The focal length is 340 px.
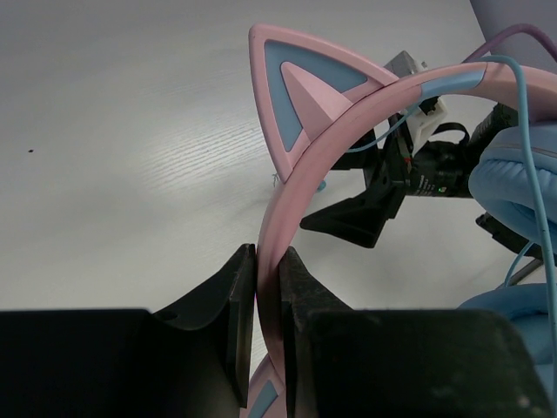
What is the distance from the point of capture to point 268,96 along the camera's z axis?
0.12m

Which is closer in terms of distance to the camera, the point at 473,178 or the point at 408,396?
the point at 408,396

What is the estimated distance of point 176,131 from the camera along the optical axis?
0.46 m

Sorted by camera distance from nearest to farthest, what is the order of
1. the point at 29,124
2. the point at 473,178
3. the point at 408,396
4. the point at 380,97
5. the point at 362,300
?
the point at 408,396
the point at 380,97
the point at 473,178
the point at 29,124
the point at 362,300

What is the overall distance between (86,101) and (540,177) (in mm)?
467

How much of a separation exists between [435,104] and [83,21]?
17.18 inches

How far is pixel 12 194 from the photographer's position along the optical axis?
384 mm

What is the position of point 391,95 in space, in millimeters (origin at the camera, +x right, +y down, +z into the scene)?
(38, -41, 117)

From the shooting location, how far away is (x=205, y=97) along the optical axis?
0.47 metres

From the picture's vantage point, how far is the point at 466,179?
1.110ft

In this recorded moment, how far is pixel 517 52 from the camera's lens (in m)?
0.66

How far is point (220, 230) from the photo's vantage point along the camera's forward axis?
46.1 centimetres

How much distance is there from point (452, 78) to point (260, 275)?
0.10 m

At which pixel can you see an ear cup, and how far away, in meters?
[513, 183], 0.133 meters

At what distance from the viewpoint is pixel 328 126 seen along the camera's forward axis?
0.12 meters

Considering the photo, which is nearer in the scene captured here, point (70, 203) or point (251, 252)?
point (251, 252)

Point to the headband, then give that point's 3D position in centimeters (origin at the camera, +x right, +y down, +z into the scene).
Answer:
(271,219), at (-0.3, 0.2, 12.4)

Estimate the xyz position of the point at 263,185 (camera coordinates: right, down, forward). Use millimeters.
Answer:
(-25, -41, 490)

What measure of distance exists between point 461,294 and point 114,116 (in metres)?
0.62
